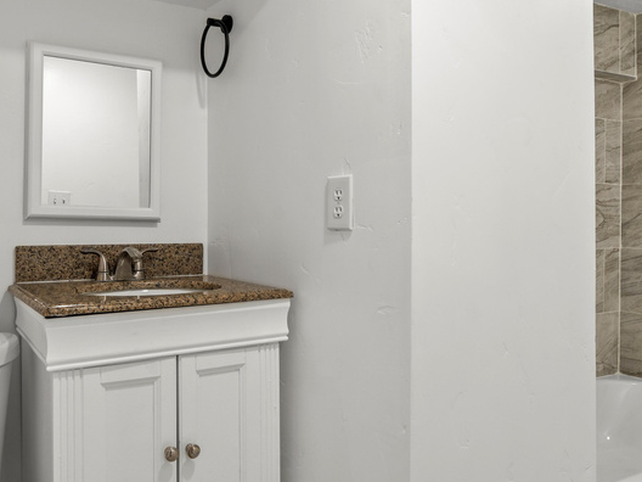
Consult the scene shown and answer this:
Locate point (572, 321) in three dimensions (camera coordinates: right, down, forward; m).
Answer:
(0.64, 0.20, 1.70)

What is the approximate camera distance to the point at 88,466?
1.41 m

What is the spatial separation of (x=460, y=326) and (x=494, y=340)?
121 millimetres

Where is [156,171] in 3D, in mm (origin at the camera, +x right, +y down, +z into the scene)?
(-566, -240, 2021)

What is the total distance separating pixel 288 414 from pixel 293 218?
22.2 inches

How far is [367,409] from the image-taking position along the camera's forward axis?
1.50 m

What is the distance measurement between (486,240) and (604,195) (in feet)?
6.48

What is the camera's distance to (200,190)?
2168 mm

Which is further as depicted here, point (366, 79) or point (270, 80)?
point (270, 80)

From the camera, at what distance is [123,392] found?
4.78ft

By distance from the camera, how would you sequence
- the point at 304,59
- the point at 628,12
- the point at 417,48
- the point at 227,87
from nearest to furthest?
the point at 417,48
the point at 304,59
the point at 227,87
the point at 628,12

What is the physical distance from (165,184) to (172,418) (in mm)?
871

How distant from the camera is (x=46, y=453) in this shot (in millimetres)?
1420

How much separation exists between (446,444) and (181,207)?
3.87 feet

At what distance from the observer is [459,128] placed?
1.44 m

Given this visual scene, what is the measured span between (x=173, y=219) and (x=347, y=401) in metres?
0.93

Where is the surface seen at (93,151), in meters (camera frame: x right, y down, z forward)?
(-0.75, -0.29, 1.91)

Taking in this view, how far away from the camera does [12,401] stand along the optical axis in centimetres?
178

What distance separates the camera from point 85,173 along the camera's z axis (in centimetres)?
191

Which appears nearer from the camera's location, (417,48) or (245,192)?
(417,48)

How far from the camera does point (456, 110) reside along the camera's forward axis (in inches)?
56.5

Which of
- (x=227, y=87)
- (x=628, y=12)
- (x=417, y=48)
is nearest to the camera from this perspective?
(x=417, y=48)
